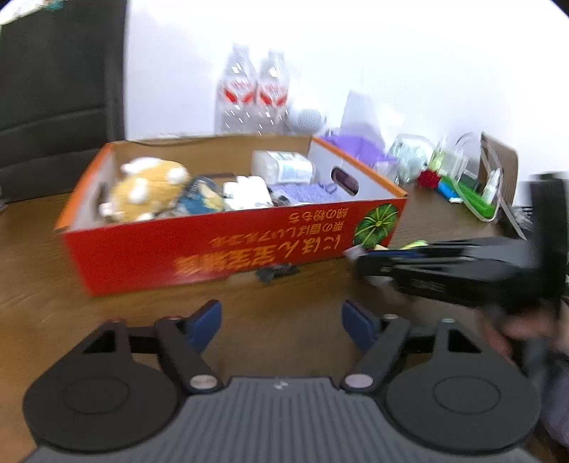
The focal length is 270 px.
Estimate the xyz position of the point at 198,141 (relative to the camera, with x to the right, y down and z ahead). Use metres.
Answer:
(-0.121, -0.140, 0.350)

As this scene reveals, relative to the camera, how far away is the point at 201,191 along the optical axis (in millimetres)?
294

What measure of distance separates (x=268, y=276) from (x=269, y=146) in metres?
0.25

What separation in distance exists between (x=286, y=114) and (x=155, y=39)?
0.955 ft

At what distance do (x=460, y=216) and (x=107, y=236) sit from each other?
0.54 metres

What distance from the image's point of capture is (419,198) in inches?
18.11

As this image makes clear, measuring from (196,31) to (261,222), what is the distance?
0.41 m

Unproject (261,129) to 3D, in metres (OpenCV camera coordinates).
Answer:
(-0.040, -0.203, 0.461)

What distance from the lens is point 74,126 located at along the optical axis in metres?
0.27

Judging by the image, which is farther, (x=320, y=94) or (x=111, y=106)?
(x=320, y=94)

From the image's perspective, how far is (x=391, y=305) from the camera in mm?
227

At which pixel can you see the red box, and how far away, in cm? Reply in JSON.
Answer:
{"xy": [228, 246], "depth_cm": 20.4}

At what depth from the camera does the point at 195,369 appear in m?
0.06

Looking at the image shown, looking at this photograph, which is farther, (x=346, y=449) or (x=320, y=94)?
(x=320, y=94)

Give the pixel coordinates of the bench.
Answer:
[41,273]

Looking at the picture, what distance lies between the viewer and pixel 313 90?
0.49m

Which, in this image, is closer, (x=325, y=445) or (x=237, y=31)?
(x=325, y=445)

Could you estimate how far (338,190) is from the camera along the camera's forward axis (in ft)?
1.22

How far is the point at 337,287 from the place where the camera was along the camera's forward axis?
0.24 metres
